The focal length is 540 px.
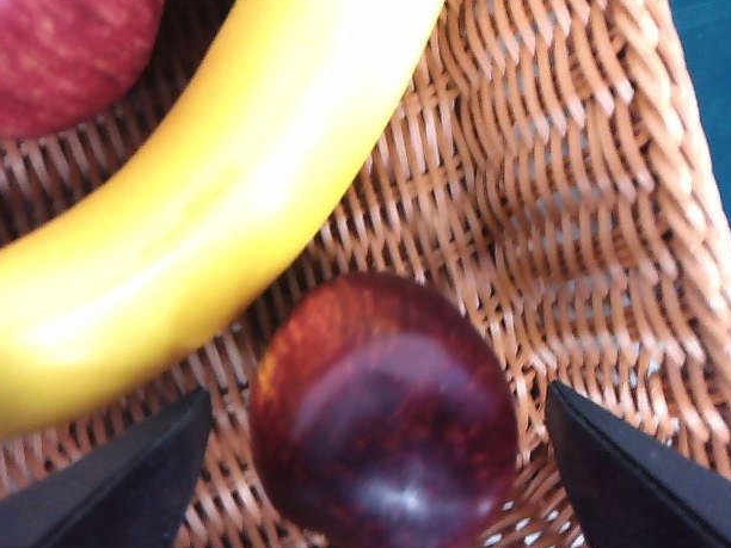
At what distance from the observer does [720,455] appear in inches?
4.84

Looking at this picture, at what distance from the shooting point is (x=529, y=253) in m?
0.154

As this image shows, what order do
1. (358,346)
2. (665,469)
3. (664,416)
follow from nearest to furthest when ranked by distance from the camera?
(665,469) → (358,346) → (664,416)

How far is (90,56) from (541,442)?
0.156 metres

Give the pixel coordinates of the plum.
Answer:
(386, 416)

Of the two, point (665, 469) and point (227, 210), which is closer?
point (665, 469)

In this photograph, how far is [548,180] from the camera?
0.141 m

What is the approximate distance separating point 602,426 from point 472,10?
11.0 cm

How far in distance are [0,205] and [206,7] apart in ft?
0.247

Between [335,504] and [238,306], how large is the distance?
0.048 meters

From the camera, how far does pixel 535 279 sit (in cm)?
15.5

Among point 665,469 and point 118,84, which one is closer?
point 665,469

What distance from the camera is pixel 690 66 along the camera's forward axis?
176mm

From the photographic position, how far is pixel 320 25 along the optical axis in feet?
0.359

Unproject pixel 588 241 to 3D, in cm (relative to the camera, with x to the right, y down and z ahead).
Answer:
(5.6, -0.8, 13.6)

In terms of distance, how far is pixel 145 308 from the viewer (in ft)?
0.362

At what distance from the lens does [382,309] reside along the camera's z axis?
0.109 m

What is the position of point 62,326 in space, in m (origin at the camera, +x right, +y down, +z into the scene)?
(-0.056, 0.010, 0.103)
